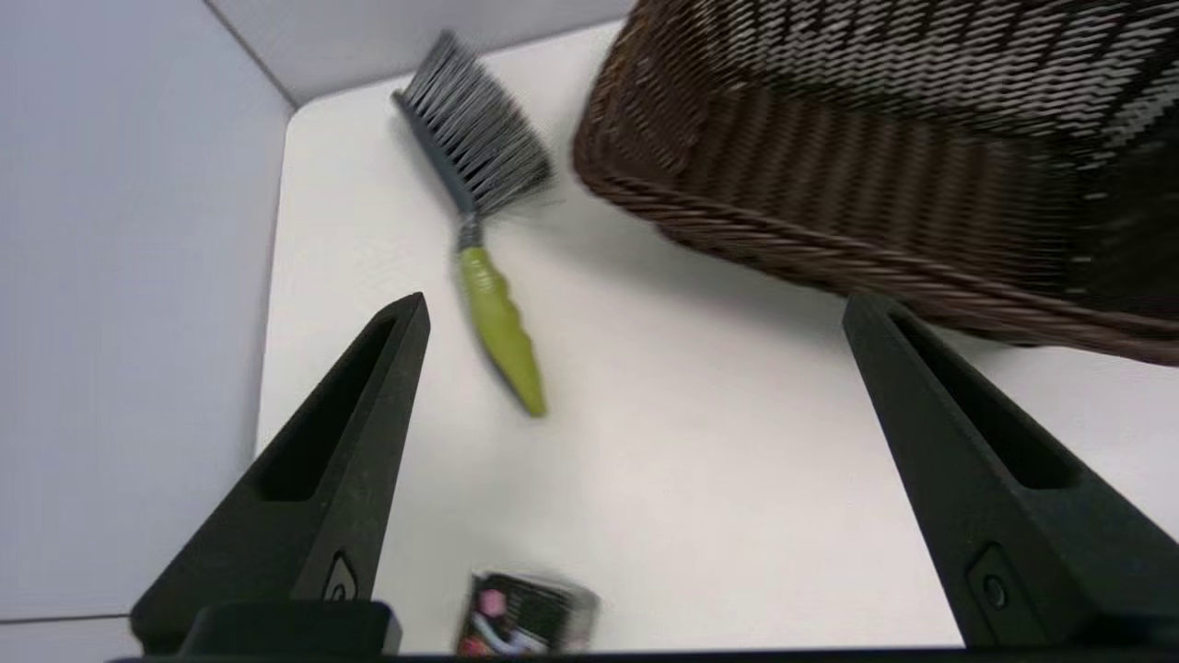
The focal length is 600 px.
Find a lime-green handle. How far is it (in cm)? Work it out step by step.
Pixel: (505, 339)
Endpoints: (467, 248), (537, 417)
Apparent size = sqrt((537 - 467)^2 + (417 - 248)^2) = 183 px
Real size ≈ 12.1 cm
Distance = focal length * real size / apparent size = 600 * 12.1 / 183 = 39.7 cm
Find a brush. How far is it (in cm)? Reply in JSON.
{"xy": [472, 132], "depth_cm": 42.7}
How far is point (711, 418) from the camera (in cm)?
35.0
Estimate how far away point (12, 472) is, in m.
0.272
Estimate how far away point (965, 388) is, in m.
0.094
